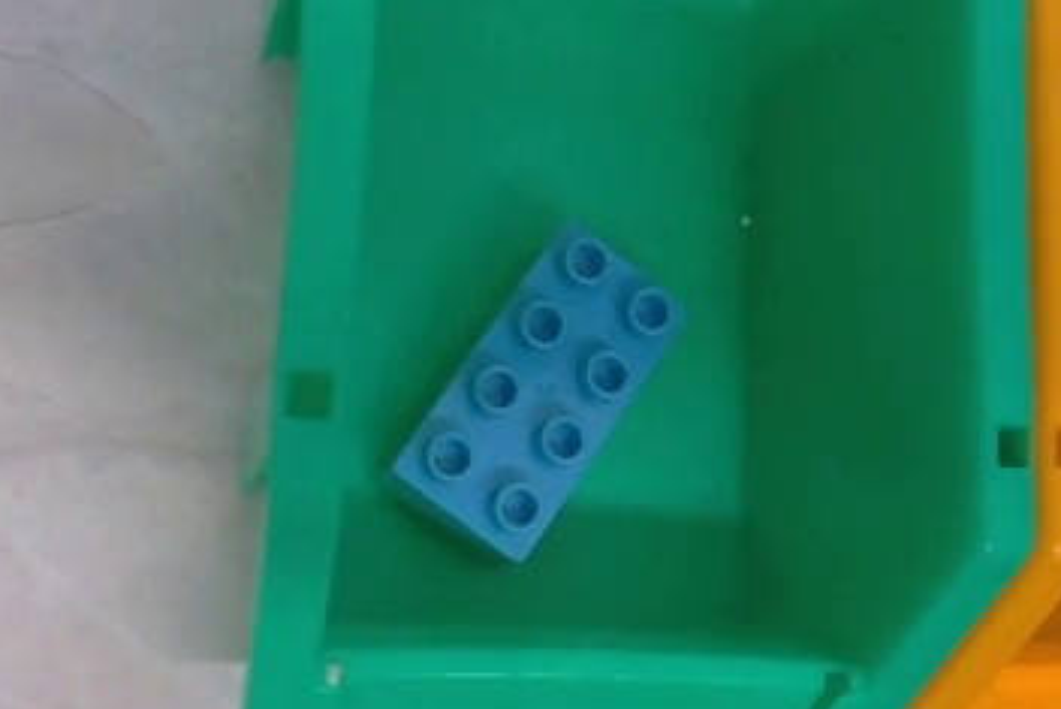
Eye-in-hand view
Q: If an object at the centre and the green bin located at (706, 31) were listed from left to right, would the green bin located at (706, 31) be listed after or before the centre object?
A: After.
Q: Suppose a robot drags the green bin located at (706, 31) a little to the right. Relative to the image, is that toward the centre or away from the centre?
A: Away from the centre.
